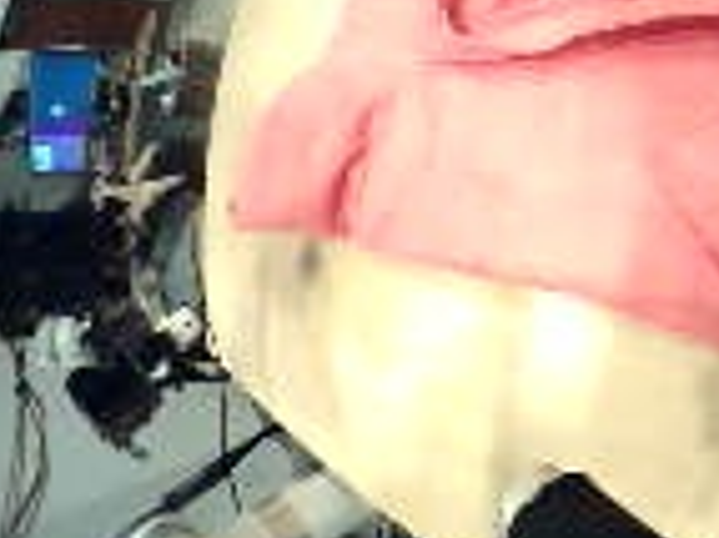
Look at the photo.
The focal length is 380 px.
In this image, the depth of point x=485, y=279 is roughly 270 mm.
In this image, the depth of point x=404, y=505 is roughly 382 mm.
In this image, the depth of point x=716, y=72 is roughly 130 mm.
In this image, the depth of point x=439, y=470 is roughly 331 mm.
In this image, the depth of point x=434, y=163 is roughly 266 mm.
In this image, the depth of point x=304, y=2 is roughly 453 mm.
